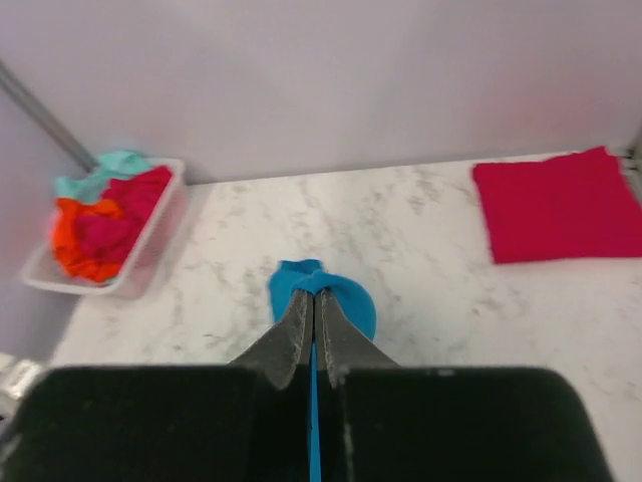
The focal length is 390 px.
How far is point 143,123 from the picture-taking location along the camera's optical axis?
84.6 cm

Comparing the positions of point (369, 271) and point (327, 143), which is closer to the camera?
point (369, 271)

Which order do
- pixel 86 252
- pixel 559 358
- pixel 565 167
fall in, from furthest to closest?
pixel 86 252 > pixel 565 167 > pixel 559 358

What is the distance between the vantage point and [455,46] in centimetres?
63.5

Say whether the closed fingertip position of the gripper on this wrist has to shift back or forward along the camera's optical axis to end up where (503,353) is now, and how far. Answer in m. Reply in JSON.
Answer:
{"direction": "forward", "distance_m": 0.443}

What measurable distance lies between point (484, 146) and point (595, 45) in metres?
0.239

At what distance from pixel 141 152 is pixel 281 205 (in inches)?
14.25

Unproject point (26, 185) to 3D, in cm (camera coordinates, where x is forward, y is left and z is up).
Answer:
(81.8, 61.7, 11.9)

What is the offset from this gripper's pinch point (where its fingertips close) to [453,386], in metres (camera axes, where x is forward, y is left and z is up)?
(-0.116, -0.013, 0.009)

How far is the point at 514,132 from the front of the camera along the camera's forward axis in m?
0.761

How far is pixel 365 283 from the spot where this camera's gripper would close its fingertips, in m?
0.577

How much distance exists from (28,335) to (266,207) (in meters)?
0.565

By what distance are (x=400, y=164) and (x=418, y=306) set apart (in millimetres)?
342

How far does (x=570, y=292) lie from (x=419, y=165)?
38.1cm

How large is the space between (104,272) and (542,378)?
0.889 m

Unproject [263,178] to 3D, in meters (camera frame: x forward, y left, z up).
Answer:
(0.944, 0.134, 0.153)

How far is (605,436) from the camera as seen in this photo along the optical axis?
0.506m

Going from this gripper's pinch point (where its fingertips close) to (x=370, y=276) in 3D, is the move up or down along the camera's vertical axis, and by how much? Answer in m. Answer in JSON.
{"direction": "down", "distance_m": 0.043}

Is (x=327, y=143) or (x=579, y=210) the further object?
(x=327, y=143)

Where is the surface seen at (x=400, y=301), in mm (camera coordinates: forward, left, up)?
(680, -141, -104)

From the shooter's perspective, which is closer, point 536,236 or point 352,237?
point 536,236

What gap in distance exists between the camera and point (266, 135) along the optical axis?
2.749ft

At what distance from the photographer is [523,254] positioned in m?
0.646

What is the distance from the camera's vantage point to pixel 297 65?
69.5cm

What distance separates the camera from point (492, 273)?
0.668 m

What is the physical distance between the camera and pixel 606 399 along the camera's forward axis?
52.8 cm

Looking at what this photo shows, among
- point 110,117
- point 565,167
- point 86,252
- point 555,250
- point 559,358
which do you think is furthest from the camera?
point 110,117
